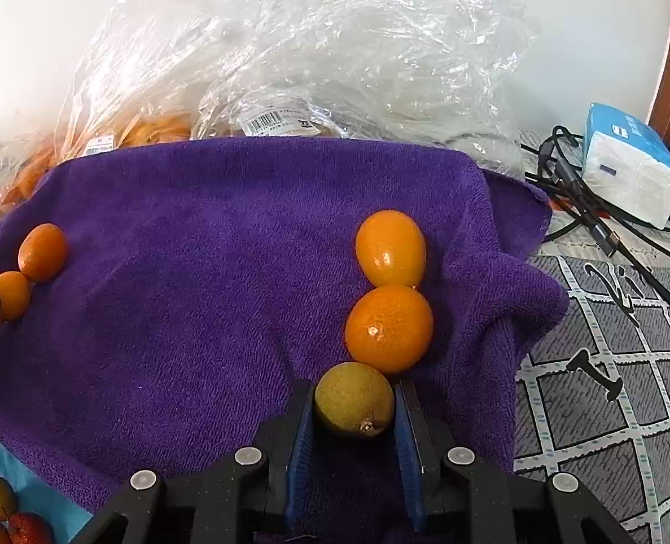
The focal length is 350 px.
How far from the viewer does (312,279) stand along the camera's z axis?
16.5 centimetres

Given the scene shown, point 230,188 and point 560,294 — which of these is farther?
point 230,188

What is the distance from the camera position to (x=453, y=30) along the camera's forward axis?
19.4 cm

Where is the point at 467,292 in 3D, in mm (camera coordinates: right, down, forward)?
(50, 7, 124)

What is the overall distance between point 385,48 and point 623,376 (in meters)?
0.27

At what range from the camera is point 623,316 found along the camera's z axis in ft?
0.47

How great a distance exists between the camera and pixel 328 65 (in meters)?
0.24

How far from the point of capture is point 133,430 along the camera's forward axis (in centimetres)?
11.6

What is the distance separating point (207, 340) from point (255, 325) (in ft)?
0.07

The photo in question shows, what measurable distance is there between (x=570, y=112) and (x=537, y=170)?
0.16 meters

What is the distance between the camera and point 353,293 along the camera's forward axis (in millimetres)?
157

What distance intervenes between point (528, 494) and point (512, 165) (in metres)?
0.23

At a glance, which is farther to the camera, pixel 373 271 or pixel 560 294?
pixel 373 271

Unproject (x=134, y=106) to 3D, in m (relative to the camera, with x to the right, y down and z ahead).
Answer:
(-0.196, -0.164, 0.270)

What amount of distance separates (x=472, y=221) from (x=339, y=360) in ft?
0.28

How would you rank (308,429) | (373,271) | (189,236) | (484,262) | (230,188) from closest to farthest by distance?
1. (308,429)
2. (484,262)
3. (373,271)
4. (189,236)
5. (230,188)

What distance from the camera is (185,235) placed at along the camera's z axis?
19.4cm

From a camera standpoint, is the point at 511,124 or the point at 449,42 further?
the point at 511,124

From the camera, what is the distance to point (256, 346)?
0.460 ft

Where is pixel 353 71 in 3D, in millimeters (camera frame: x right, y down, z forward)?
(13, -162, 248)

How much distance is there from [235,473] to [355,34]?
28.3 centimetres

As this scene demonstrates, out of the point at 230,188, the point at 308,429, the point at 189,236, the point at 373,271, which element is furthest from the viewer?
the point at 230,188

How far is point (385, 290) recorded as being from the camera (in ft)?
0.42
